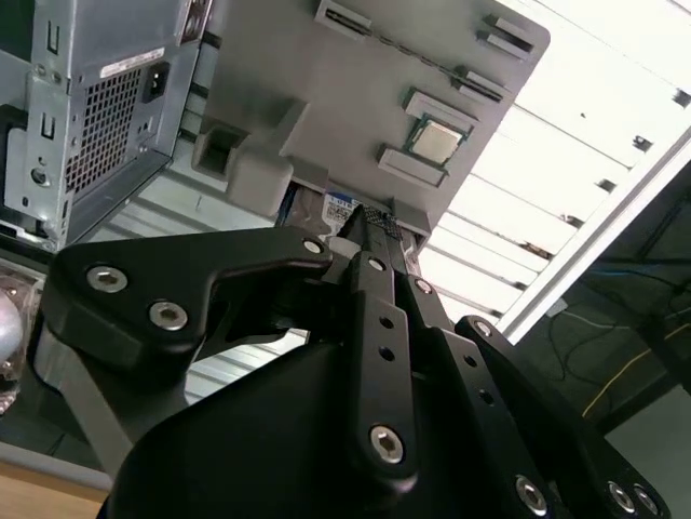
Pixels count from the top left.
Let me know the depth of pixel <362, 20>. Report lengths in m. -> 0.281
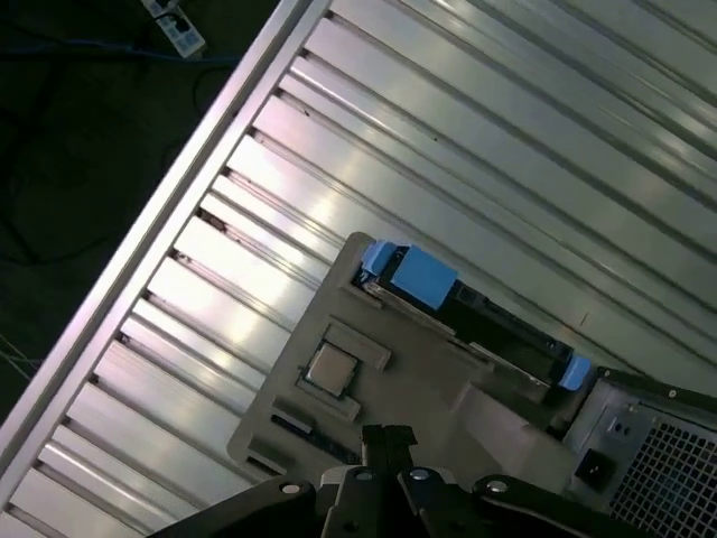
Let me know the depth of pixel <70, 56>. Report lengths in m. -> 1.136
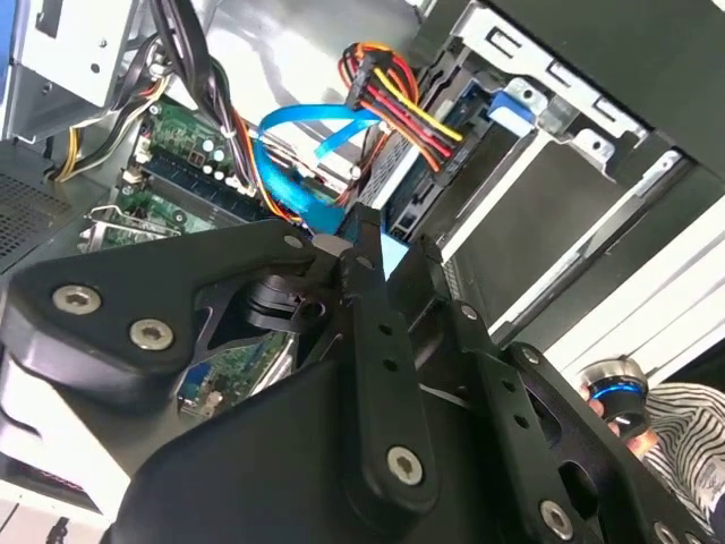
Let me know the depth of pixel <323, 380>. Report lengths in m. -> 0.080
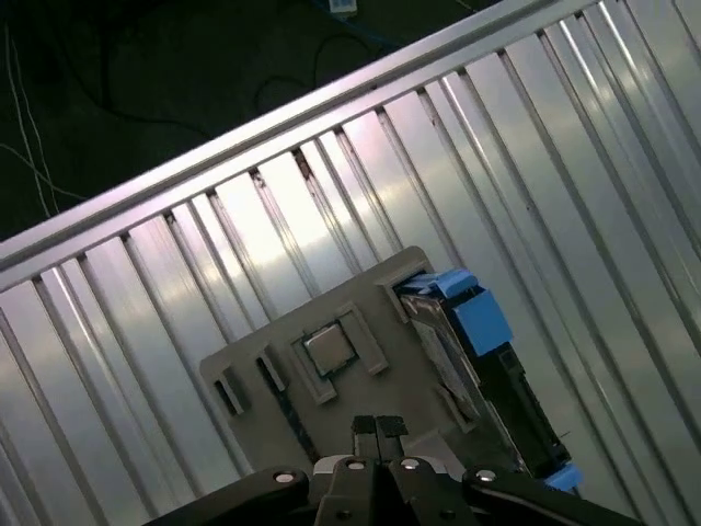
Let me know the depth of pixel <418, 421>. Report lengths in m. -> 0.355
